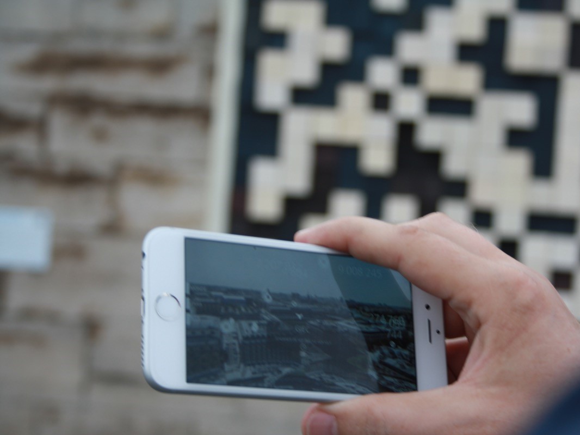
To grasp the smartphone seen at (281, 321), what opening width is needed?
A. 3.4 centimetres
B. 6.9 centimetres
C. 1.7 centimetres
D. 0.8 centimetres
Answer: B
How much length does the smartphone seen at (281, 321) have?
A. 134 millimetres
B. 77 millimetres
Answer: A
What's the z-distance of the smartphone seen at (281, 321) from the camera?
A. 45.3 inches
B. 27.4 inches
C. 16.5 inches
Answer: C
